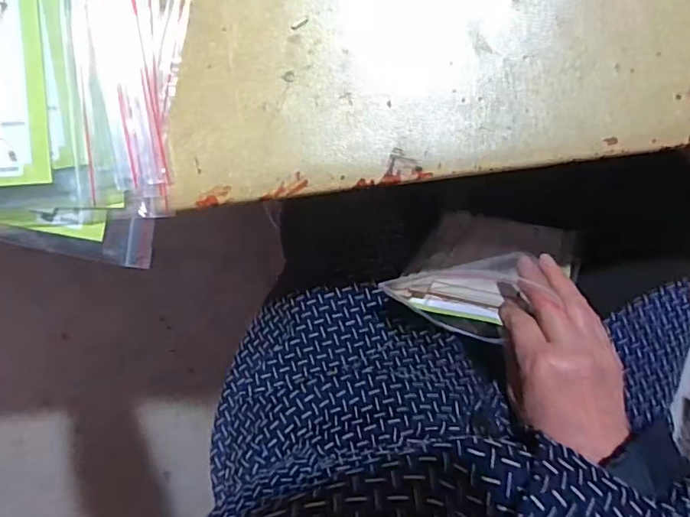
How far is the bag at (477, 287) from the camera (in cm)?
52.5
